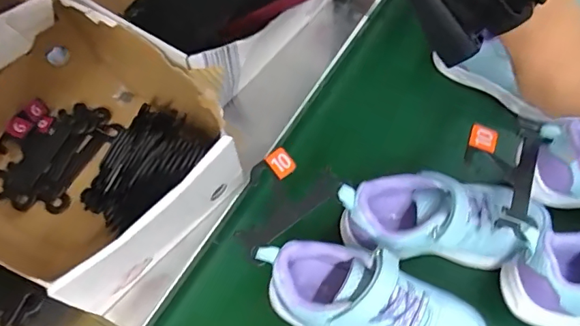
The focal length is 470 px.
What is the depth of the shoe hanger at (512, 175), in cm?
38.3
